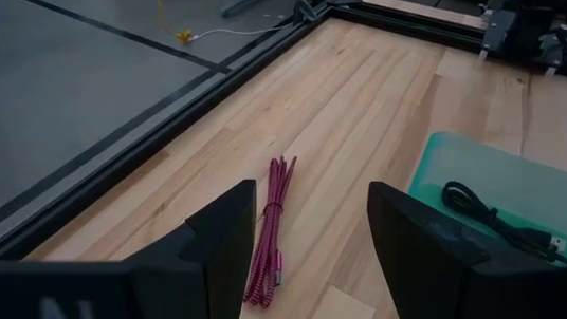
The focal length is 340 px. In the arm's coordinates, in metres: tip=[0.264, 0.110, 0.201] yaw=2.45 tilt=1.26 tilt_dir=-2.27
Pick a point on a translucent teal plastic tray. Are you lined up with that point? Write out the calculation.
Translucent teal plastic tray: pixel (549, 200)
Spot straight below the gripper: below the picture
Offset right in the picture ≈ 0.258 m
Offset up in the picture ≈ 0.158 m
Picture right, in the arm's axes = (cos(yaw), sin(yaw)) = (cos(2.45), sin(2.45)) = (-0.770, 0.638)
Picture up, in the arm's axes = (-sin(yaw), cos(yaw)) = (-0.638, -0.770)
Move = offset right · picture right + offset up · picture up = 0.258 · (-0.770, 0.638) + 0.158 · (-0.638, -0.770) = (-0.299, 0.043) m
Target = tip + move = (0.264, 0.110) + (-0.299, 0.043) = (-0.035, 0.153) m
Length of the move = √((-0.299)² + 0.043²) = 0.302 m
Lined up (within 0.02 m)? 0.302 ≥ 0.02, so no
